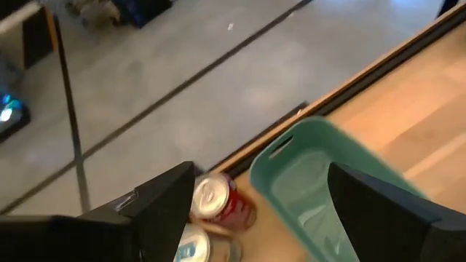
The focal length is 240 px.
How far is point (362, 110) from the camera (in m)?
0.41
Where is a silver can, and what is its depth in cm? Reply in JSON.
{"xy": [204, 247], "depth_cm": 26.9}
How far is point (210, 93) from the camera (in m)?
1.74
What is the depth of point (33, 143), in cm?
212.6
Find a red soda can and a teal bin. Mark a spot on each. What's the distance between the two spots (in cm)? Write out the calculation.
Red soda can: at (220, 207), depth ≈ 29.9 cm
Teal bin: at (290, 166), depth ≈ 39.9 cm
Offset across the image ≈ 11.7 cm
Depth offset = 39.9 - 29.9 = 10.0 cm
Distance = sqrt(offset across the image^2 + depth offset^2) = sqrt(11.7^2 + 10.0^2) = 15.4 cm
